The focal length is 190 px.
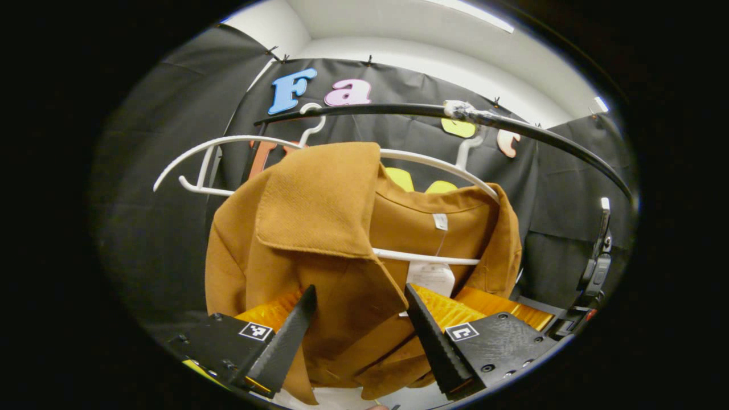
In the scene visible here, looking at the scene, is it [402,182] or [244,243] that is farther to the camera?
[402,182]

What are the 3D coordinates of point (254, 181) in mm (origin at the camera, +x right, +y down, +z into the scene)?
(-74, -21, 106)

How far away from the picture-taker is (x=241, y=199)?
4.17 inches

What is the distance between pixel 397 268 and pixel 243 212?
0.134m

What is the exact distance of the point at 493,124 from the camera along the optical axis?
12.6 centimetres

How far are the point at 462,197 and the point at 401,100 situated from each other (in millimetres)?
745

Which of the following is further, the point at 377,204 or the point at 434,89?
the point at 434,89

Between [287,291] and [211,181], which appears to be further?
[211,181]

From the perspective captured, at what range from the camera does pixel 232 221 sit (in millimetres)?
105

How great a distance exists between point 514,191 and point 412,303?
0.791 m

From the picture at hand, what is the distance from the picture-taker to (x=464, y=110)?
13.0cm

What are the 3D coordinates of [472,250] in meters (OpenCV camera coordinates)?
(0.115, 0.049, 0.164)

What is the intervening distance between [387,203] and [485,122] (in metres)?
0.134

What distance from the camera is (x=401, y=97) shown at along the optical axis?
674mm

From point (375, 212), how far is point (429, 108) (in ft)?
0.441

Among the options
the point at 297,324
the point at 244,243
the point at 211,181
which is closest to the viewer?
the point at 297,324

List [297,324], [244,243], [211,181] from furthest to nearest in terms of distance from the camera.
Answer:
[211,181] → [244,243] → [297,324]

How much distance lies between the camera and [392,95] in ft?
2.221

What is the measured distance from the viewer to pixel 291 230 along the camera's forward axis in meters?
0.093

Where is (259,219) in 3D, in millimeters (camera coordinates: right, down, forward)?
(-61, 7, 94)

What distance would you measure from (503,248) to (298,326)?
0.194 meters

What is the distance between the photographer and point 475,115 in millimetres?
129

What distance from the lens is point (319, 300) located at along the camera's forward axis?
118 millimetres
